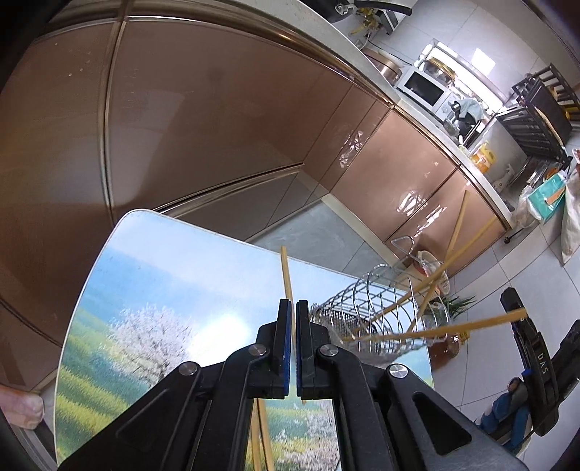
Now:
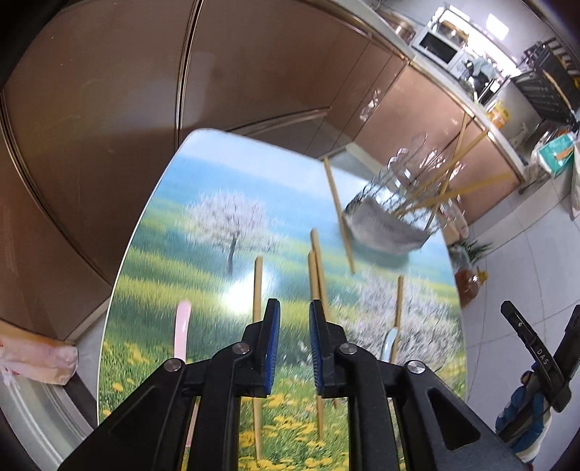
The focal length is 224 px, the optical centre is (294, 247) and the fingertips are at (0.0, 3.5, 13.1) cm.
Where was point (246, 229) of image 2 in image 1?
[175, 360]
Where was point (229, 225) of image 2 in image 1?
[156, 355]
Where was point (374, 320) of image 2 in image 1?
[327, 447]
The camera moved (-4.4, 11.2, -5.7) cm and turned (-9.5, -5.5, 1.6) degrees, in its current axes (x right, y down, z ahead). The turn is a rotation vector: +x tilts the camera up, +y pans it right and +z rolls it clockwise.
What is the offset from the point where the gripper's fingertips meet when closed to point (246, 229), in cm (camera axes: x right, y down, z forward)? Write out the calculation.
In image 1: (175, 360)
Lens distortion: too large to triangulate
Estimated depth ≈ 27.7 cm
Right of the camera = (x - centre x) * depth / focal length = (246 - 294) * 27.7 / 224 = -5.9 cm
Down from the camera = (y - centre y) * depth / focal length = (229 - 247) * 27.7 / 224 = -2.2 cm
Offset = (right, down, depth) - fingertips = (-5.9, -2.2, 27.7) - (0.0, 3.5, 13.1) = (-5.9, -5.7, 14.6) cm
Would closing now pinch that exact spot? no
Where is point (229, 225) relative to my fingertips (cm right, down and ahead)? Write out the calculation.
In image 1: (156, 355)
Lens distortion: too large to triangulate
Estimated depth ≈ 27.1 cm
Right of the camera ≈ -8.1 cm
Down from the camera ≈ -2.7 cm
Offset = (right, down, depth) - fingertips = (-8.1, -2.7, 27.1) - (0.0, 3.5, 13.1) = (-8.1, -6.2, 14.0) cm
Would closing now pinch that exact spot? no
